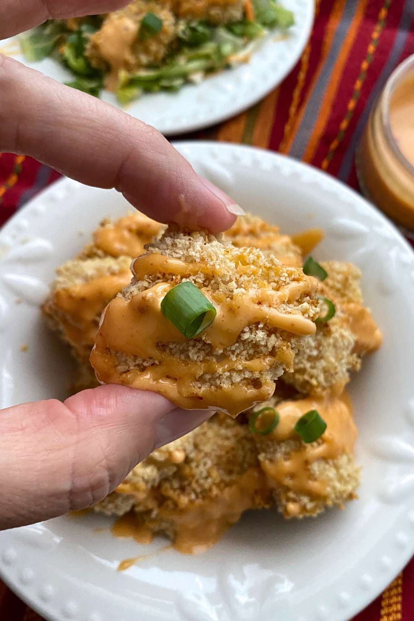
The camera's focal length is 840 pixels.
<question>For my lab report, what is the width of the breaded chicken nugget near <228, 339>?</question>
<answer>5.0 cm.</answer>
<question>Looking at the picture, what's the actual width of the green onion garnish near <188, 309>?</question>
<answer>0.9 cm.</answer>
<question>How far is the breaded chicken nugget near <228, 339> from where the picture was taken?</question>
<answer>18.3 cm.</answer>
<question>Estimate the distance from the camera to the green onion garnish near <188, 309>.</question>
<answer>17.6 cm.</answer>
